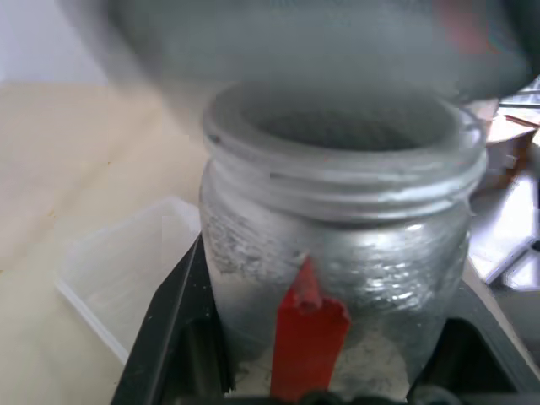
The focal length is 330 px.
The spot at (156,307) sits 6.2 cm from the camera.
The camera is separated from the spot at (450,327) by 6.2 cm.
The direct distance between the spot at (219,321) and the spot at (234,387) works out to 1.6 cm.
As the crow flies, the spot at (151,315) to the spot at (222,331) is 1.3 cm.
The spot at (219,321) is at a depth of 6.3 cm.
The spot at (499,348) has a depth from the camera of 5.9 cm.
The camera's distance to the spot at (222,331) comes out to 6.3 cm.
From the lens, the spot at (234,387) is about 6.7 cm away.
